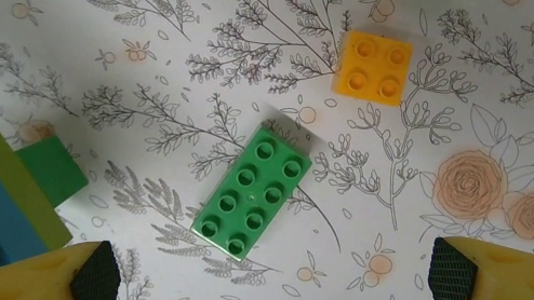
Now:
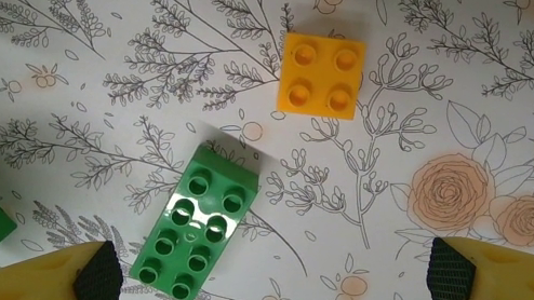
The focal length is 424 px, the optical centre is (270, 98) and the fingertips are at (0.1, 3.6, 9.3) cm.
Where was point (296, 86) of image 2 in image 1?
[355, 73]
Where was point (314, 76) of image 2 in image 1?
[370, 67]
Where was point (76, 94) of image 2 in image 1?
[161, 69]
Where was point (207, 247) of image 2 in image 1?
[263, 209]
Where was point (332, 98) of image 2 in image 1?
[383, 87]
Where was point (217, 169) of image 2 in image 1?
[280, 141]
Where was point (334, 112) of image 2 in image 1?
[384, 98]
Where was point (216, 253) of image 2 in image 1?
[269, 216]
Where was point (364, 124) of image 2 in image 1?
[402, 117]
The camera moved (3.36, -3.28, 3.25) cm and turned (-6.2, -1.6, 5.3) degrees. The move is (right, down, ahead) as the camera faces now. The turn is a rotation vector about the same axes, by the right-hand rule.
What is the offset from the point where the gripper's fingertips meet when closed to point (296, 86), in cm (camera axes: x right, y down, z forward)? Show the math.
In image 1: (355, 73)
Lens distortion: small
With the camera's turn undone = (355, 73) rotated by (6.2, 1.6, -5.3) degrees = (364, 18)
Parallax in x = 364 − 296 = 68 px
Pixels from centre = 364 − 270 = 94 px
Depth = (focal length × move right − pixels from centre × move ahead) ÷ parallax = (424 × 3.36 − 94 × 3.25) ÷ 68 = (1424.64 − 305.5) ÷ 68 = 1119.14 ÷ 68 = 16.5 cm
Right of the camera = (x − centre x) × depth ÷ focal length = (296 − 270) × 16.5 ÷ 424 = 1.0 cm
Down from the camera = (y − centre y) × depth ÷ focal length = (86 − 98) × 16.5 ÷ 424 = -0.5 cm
From the fingertips = (right, down, depth) − fingertips = (1.0, -0.5, 16.5) − (0.1, 3.6, 9.3) = (0.9, -4.1, 7.2) cm
Between the fingers? no
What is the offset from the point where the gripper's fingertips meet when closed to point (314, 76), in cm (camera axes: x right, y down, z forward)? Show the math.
In image 1: (370, 67)
Lens distortion: small
With the camera's turn undone = (370, 67) rotated by (6.2, 1.6, -5.3) degrees = (379, 10)
Parallax in y = 10 − 76 = -66 px
Pixels from centre = 10 − 98 = -88 px
Depth = (focal length × move down − pixels from centre × move ahead) ÷ parallax = (424 × (-3.28) − (-88) × 3.25) ÷ (-66) = (-1390.72 − (-286)) ÷ (-66) = -1104.72 ÷ (-66) = 16.7 cm
Right of the camera = (x − centre x) × depth ÷ focal length = (314 − 270) × 16.7 ÷ 424 = 1.7 cm
Down from the camera = (y − centre y) × depth ÷ focal length = (76 − 98) × 16.7 ÷ 424 = -0.9 cm
From the fingertips = (right, down, depth) − fingertips = (1.7, -0.9, 16.7) − (0.1, 3.6, 9.3) = (1.6, -4.5, 7.4) cm
Between the fingers? no
